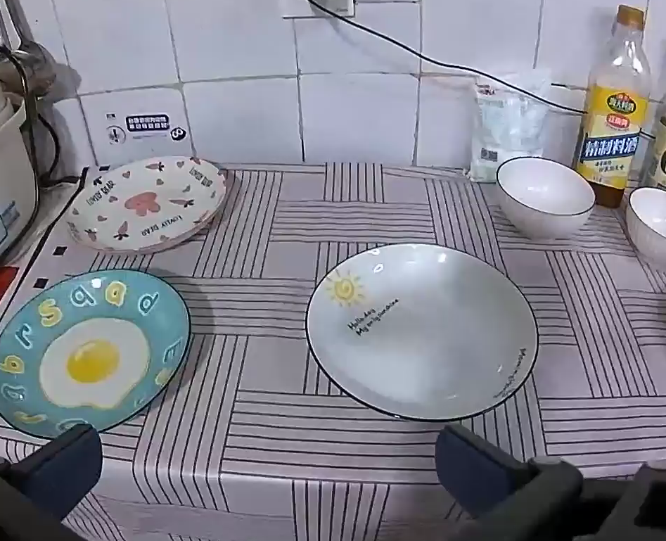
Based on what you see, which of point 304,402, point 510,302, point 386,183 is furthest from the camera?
point 386,183

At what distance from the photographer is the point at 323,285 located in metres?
0.518

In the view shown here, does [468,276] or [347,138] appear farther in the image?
[347,138]

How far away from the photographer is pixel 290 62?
619 mm

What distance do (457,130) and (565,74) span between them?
6.87 inches

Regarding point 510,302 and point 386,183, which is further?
point 386,183

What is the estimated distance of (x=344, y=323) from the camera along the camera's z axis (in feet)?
1.646

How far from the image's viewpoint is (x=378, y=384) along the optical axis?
453 millimetres

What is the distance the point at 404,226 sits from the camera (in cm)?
62.0

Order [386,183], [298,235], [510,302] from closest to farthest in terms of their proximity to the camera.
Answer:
1. [510,302]
2. [298,235]
3. [386,183]

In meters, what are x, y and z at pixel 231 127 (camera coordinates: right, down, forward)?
(-0.133, -0.191, 0.672)

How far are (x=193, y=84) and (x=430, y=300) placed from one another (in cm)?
40.1

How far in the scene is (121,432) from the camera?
40.8 cm

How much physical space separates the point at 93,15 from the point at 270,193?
33.5 cm

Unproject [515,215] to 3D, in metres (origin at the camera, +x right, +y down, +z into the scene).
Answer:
(0.215, -0.065, 0.589)

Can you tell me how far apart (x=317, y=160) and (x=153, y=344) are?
350 mm

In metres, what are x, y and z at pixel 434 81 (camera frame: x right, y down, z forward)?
(0.135, -0.242, 0.635)

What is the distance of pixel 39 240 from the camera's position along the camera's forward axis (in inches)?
24.13

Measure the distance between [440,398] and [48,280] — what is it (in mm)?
458

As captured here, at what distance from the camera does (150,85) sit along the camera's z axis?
2.063 ft

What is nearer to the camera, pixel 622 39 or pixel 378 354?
pixel 378 354

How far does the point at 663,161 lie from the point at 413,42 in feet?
1.247

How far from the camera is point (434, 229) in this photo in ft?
2.023
